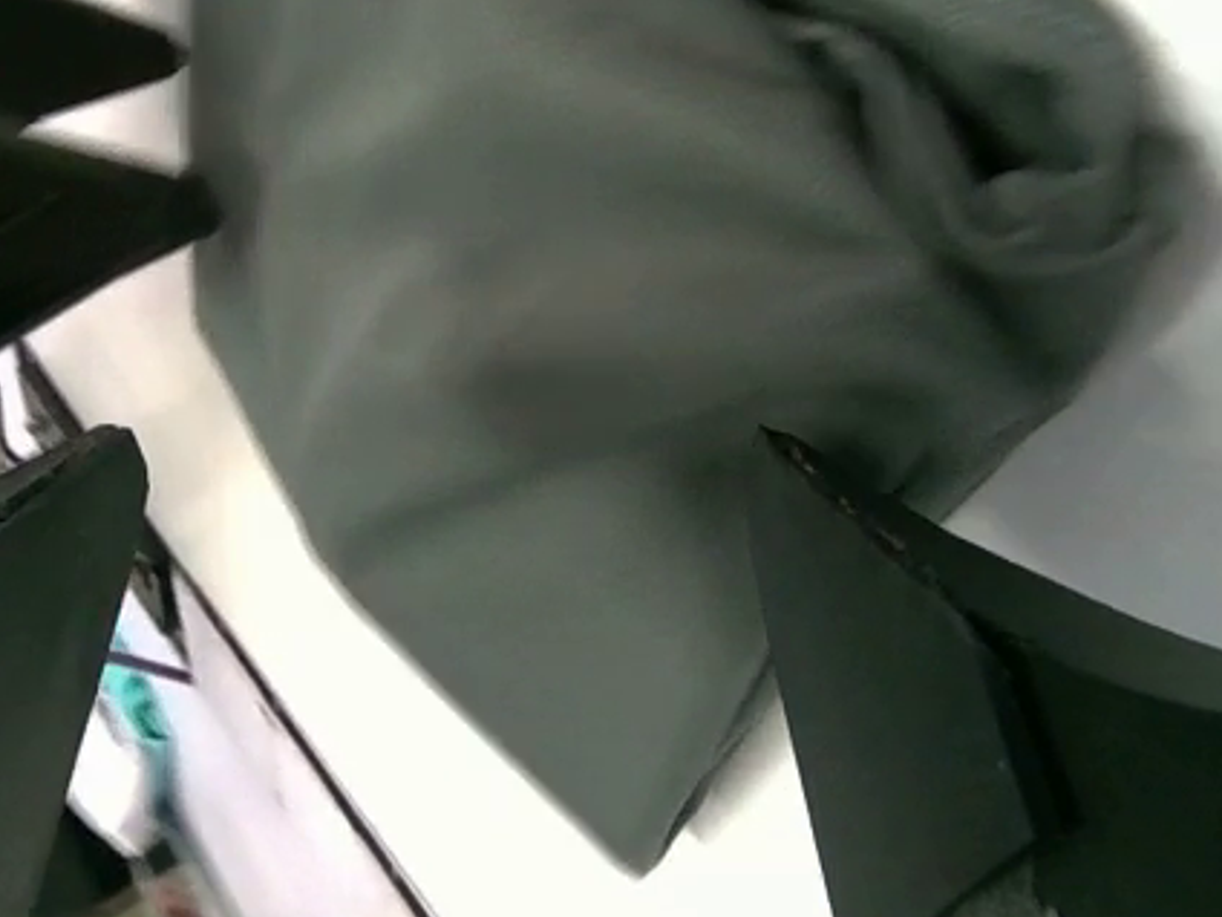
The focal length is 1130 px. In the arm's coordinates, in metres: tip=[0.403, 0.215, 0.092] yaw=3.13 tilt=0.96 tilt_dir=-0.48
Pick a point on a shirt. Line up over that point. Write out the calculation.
Shirt: at (549, 281)
Spot straight below the gripper: (632, 368)
Offset right in the image ≈ -0.017 m
Offset up in the image ≈ 0.009 m
Image right, in the arm's axes = (cos(yaw), sin(yaw)) = (cos(3.13), sin(3.13)) = (-1.000, 0.012)
Image up, in the arm's axes = (-sin(yaw), cos(yaw)) = (-0.012, -1.000)
Move = offset right × image right + offset up × image up = -0.017 × (-1.000, 0.012) + 0.009 × (-0.012, -1.000) = (0.017, -0.009) m
Target = tip + move = (0.403, 0.215) + (0.017, -0.009) = (0.420, 0.206) m
Distance to move = √(0.017² + (-0.009)²) = 0.019 m
Lined up before the move (within 0.02 m)? 0.019 < 0.02, so yes
